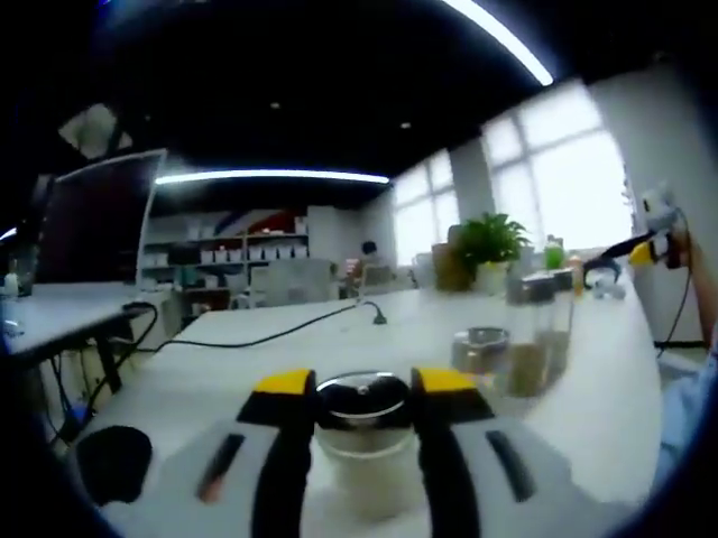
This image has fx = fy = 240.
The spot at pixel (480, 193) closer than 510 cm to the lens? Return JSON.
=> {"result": true}
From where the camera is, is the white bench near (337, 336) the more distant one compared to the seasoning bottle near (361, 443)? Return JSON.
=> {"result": true}
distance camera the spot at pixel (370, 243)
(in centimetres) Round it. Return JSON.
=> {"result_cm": 313}
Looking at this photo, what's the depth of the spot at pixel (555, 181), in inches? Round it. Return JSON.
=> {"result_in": 68}
